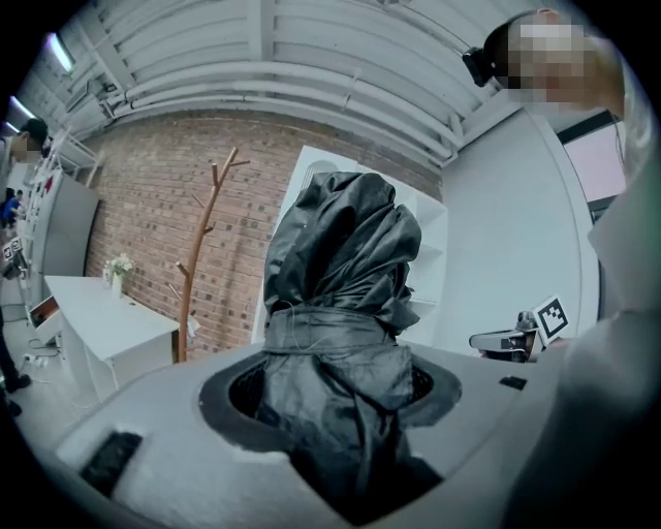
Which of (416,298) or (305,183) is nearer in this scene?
(305,183)

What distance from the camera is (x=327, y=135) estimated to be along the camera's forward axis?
3.619 feet

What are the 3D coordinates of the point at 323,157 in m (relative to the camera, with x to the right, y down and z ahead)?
(-0.043, -0.560, 0.721)

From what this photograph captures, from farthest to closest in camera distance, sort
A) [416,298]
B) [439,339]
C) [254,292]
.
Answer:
1. [439,339]
2. [254,292]
3. [416,298]

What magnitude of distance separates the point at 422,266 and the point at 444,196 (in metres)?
0.914

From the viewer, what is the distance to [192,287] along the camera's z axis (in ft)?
2.736

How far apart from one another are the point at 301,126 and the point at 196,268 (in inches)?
53.79

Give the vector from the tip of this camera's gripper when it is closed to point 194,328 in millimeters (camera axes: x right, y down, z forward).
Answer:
(-611, 224, 420)

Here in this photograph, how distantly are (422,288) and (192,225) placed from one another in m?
1.625

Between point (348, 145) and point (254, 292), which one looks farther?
point (348, 145)

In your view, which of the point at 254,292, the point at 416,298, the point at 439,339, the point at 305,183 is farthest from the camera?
the point at 439,339

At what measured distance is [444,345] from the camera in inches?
40.10

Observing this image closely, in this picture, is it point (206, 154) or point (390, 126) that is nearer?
point (206, 154)

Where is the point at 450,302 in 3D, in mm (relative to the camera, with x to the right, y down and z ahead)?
(971, 305, 1087)

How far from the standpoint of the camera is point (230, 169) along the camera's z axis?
919mm

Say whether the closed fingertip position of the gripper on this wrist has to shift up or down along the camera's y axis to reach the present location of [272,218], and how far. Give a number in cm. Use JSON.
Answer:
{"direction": "up", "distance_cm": 36.0}

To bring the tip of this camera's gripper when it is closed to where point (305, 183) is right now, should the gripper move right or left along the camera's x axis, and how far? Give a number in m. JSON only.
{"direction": "left", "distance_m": 0.137}

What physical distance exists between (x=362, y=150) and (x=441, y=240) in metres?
0.981

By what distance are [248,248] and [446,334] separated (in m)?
1.604

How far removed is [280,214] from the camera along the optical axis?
658 mm

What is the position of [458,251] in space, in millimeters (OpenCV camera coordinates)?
(1064, -114, 1115)

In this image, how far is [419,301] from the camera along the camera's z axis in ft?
2.640

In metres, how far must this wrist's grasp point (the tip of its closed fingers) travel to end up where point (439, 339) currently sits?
1.432

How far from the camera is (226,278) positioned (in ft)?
2.919

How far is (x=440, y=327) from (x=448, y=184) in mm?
1391

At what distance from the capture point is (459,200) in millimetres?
1156

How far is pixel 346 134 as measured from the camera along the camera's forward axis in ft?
3.755
